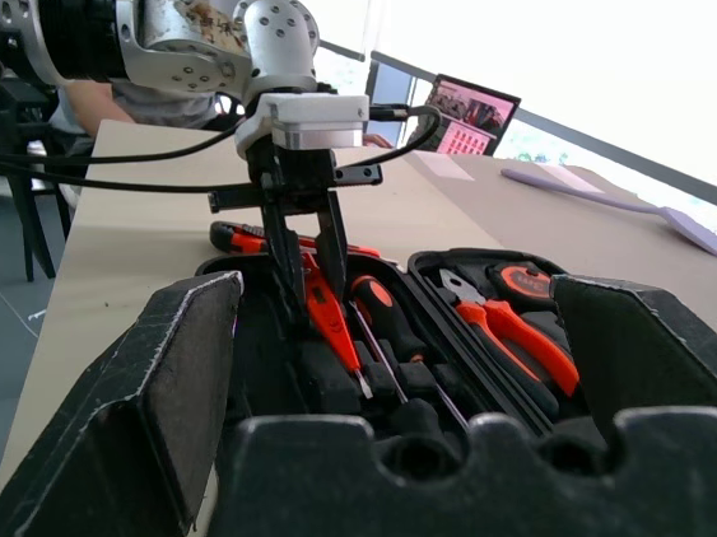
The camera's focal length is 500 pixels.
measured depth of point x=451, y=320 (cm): 31
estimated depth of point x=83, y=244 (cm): 38
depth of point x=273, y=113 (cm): 26
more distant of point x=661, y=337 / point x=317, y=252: point x=317, y=252
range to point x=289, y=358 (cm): 28
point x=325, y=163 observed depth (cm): 30
